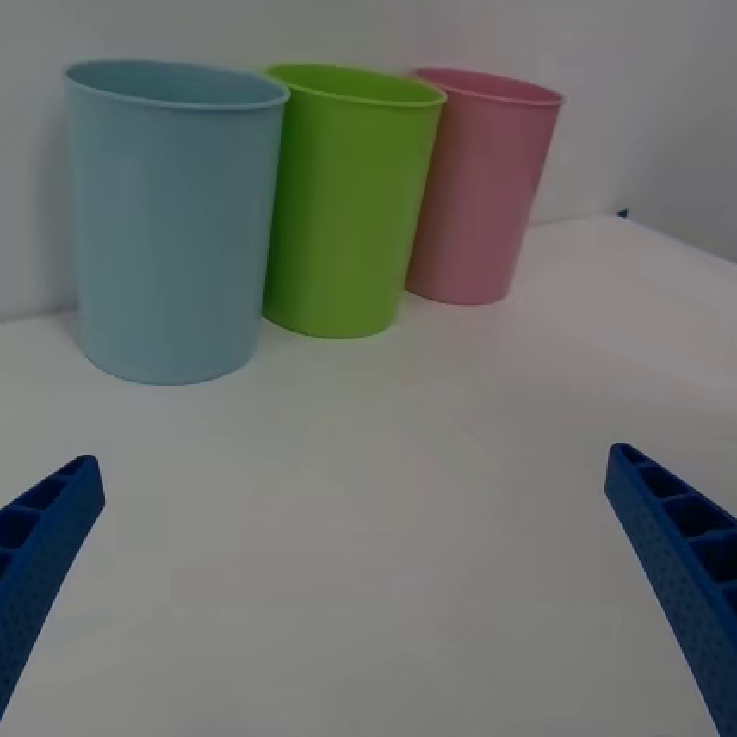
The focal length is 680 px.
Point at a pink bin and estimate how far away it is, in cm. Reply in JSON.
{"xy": [481, 183], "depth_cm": 67.1}
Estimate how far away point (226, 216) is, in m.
0.49
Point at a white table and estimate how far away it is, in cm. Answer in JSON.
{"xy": [379, 500], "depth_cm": 45.4}
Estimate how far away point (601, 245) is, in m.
0.96
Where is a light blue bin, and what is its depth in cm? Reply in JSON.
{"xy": [171, 221], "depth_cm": 47.3}
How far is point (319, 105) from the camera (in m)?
0.54
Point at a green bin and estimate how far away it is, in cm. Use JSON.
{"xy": [350, 198], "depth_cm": 57.3}
